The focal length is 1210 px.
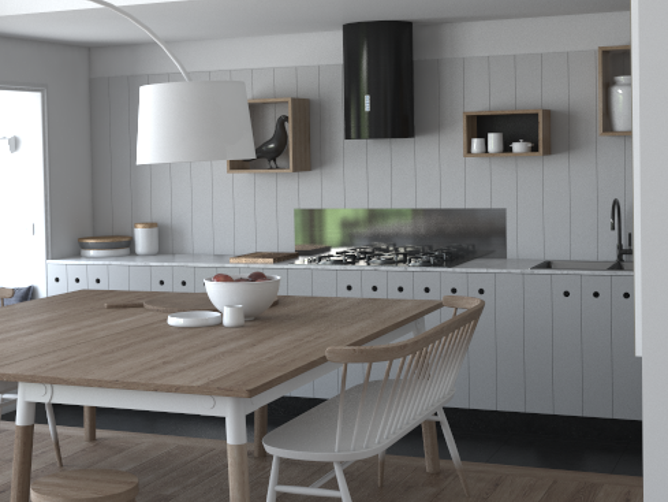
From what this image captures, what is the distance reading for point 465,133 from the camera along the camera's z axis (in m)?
6.96

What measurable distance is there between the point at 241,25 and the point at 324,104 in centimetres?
85

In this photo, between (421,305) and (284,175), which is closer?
(421,305)

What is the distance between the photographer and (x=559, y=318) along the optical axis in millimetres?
6535

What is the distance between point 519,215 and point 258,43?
198 cm

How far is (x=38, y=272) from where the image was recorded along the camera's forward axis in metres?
7.71

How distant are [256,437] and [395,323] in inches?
49.8

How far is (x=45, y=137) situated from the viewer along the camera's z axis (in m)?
7.63

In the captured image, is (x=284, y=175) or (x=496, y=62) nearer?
(x=496, y=62)

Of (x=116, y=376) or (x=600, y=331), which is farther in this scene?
(x=600, y=331)

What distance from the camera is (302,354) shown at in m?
4.02

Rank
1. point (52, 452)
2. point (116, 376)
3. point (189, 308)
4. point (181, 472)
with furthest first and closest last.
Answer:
1. point (52, 452)
2. point (181, 472)
3. point (189, 308)
4. point (116, 376)

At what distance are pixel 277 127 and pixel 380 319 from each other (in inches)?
113

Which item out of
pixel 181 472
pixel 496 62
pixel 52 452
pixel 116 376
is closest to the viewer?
pixel 116 376

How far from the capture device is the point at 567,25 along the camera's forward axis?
22.8ft

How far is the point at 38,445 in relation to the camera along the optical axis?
593 centimetres

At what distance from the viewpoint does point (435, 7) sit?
6339 mm

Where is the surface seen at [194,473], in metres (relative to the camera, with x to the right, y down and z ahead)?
(-0.62, 0.99, 5.39)

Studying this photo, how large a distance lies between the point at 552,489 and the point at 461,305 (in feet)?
2.81

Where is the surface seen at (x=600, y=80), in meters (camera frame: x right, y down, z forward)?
(1.44, -0.93, 6.63)

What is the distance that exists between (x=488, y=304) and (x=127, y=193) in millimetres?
2718

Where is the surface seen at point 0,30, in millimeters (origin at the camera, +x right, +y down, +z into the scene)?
(-1927, -1268, 6808)

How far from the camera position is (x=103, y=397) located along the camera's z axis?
12.2 ft
